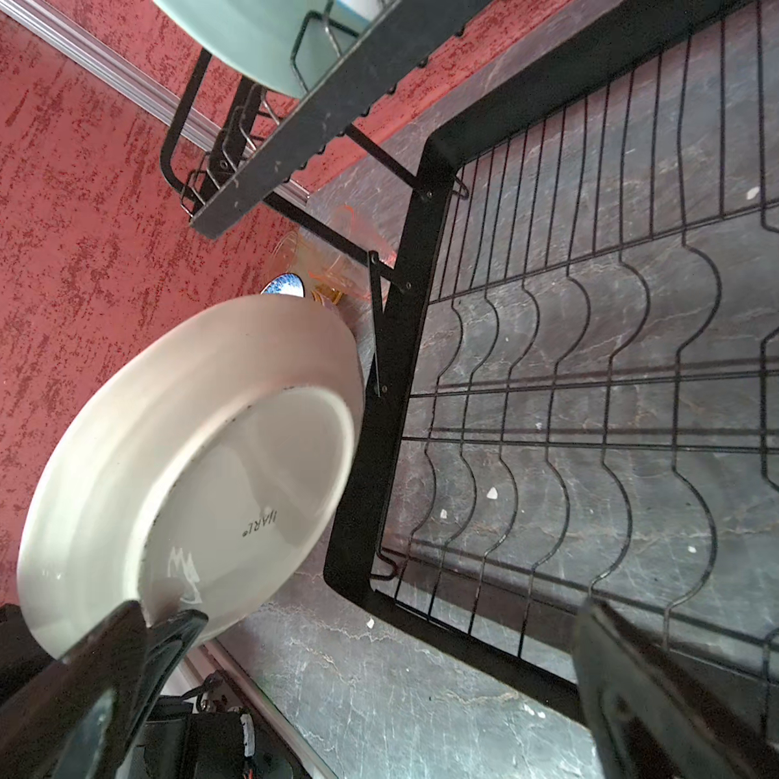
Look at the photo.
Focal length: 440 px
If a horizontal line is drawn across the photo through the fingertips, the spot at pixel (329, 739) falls below it.
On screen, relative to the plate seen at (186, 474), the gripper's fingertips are lower.
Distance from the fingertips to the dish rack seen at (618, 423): 0.248 metres.
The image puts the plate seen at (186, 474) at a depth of 0.170 metres.
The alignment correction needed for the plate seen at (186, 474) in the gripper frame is 0.063 metres to the left and 0.021 metres down.
